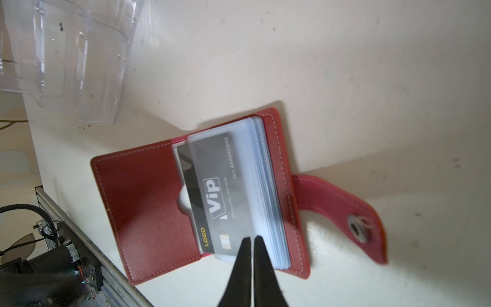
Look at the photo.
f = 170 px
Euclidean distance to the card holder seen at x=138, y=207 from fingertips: 108 millimeters
